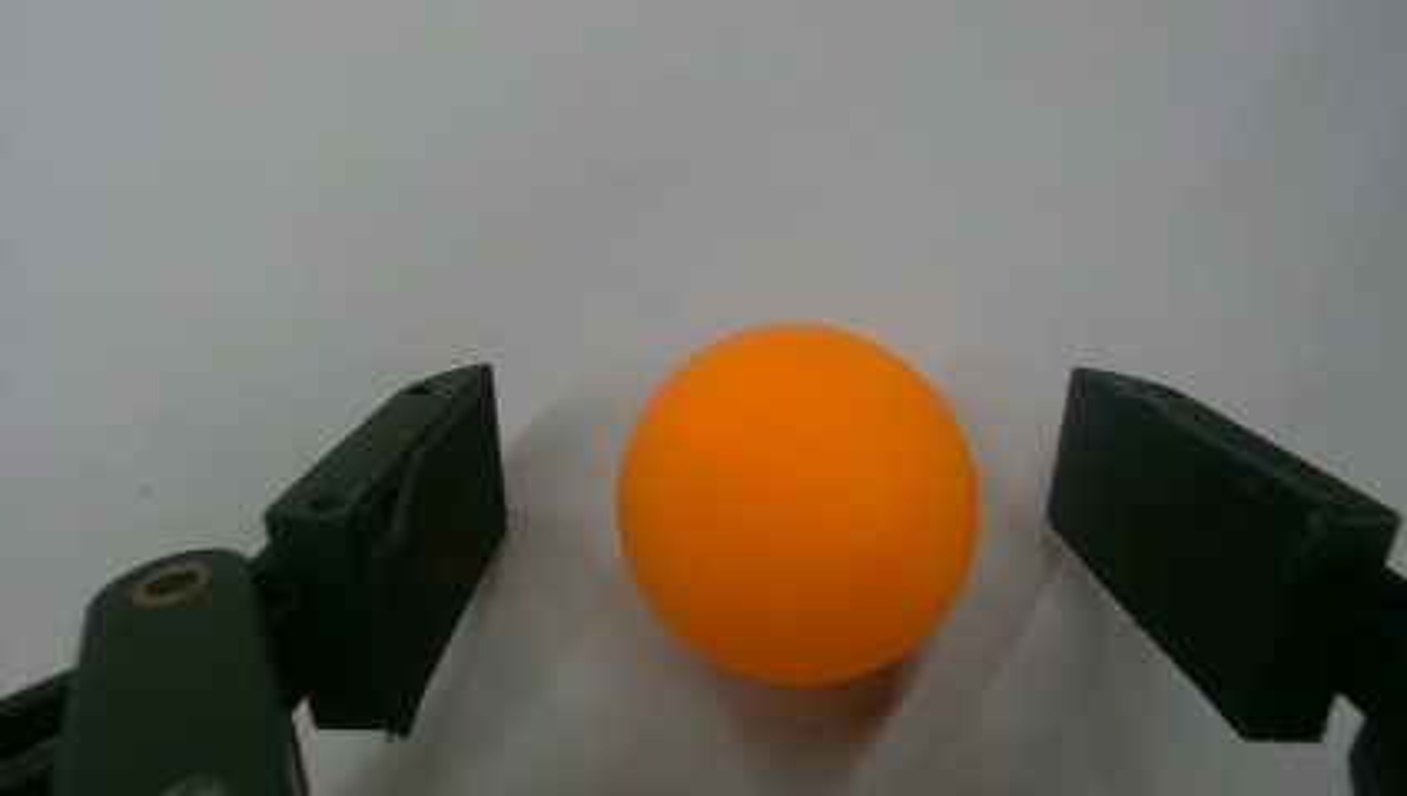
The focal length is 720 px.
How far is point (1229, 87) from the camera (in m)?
0.15
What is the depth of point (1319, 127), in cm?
14.3
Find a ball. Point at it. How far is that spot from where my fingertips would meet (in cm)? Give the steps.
Where the fingertips would meet: pixel (768, 411), depth ≈ 11.2 cm
Ball: pixel (798, 502), depth ≈ 6.8 cm
Forward = object depth − fingertip depth = 6.8 − 11.2 = -4.4 cm
Right of the fingertips ≈ -0.1 cm
Down from the fingertips ≈ 0.8 cm
Total distance = √(forward² + right² + down²) = √((-4.4)² + (-0.1)² + 0.8²) = 4.5 cm
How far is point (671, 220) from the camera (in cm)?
12.8
